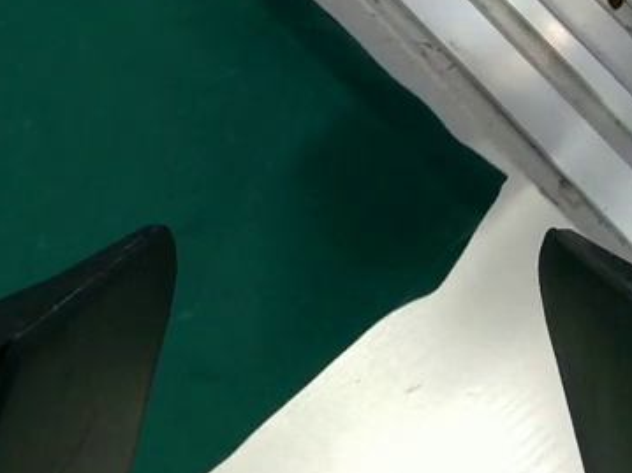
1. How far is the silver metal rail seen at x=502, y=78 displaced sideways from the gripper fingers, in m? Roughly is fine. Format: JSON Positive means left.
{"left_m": -0.06}
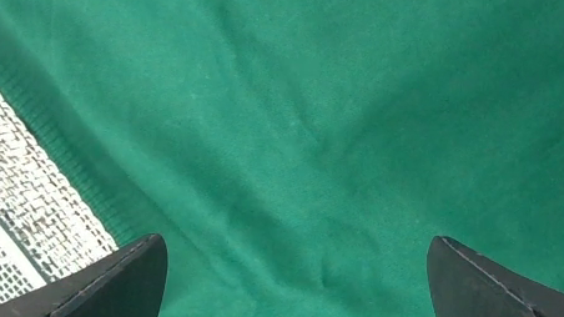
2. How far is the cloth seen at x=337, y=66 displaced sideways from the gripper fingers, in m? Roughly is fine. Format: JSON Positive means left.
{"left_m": -0.02}
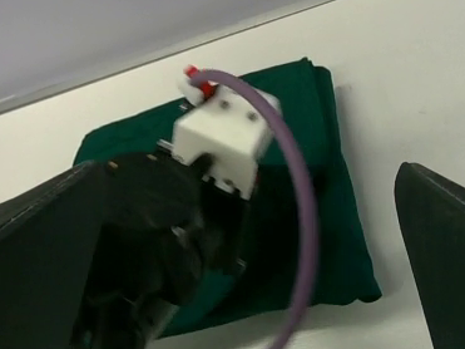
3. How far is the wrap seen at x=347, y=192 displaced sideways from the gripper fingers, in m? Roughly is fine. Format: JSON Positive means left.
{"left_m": -0.11}
